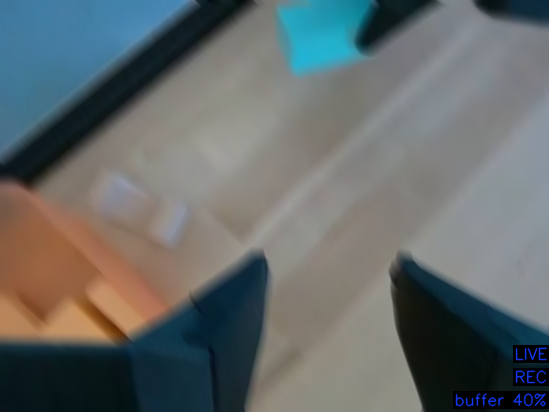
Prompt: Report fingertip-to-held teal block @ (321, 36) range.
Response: 183 mm

